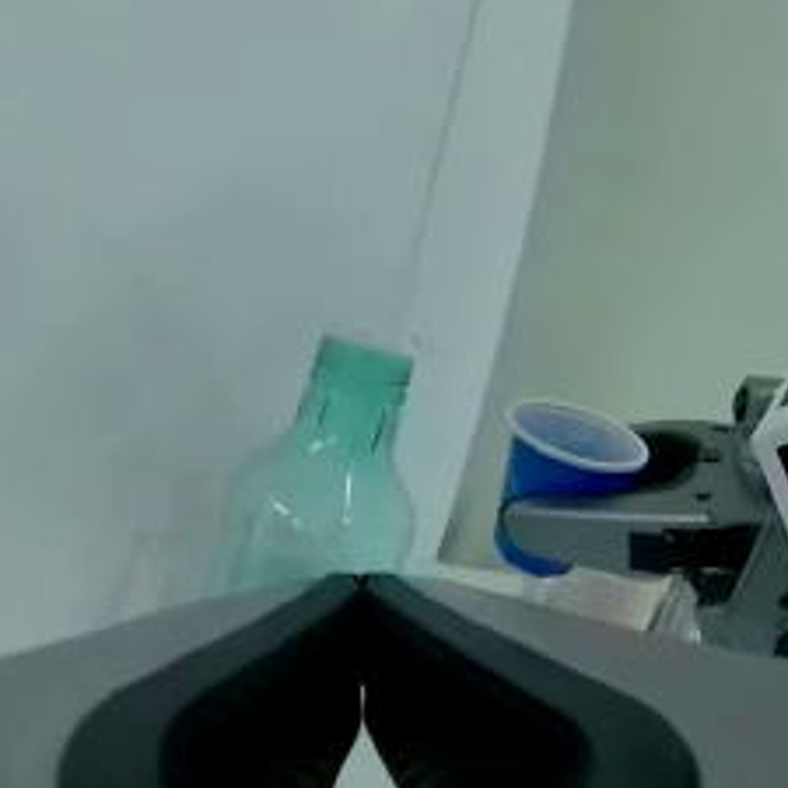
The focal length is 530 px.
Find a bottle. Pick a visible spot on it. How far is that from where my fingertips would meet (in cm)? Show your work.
Where the fingertips would meet: at (392, 562), depth ≈ 11.0 cm
Bottle: at (334, 467), depth ≈ 31.3 cm
Forward = object depth - fingertip depth = 31.3 - 11.0 = 20.3 cm
Right of the fingertips ≈ -2.1 cm
Down from the fingertips ≈ 3.6 cm
Straight-line distance = √(forward² + right² + down²) = √(20.3² + (-2.1)² + 3.6²) = 20.7 cm
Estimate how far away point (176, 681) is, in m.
0.065
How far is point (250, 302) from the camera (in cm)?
44.5
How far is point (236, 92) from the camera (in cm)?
44.0
